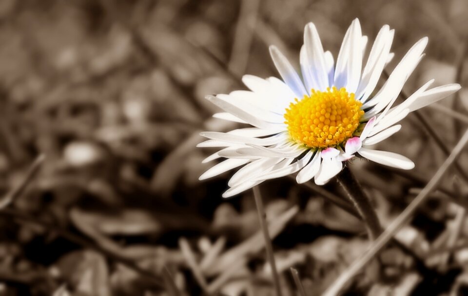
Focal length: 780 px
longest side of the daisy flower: 3 centimeters
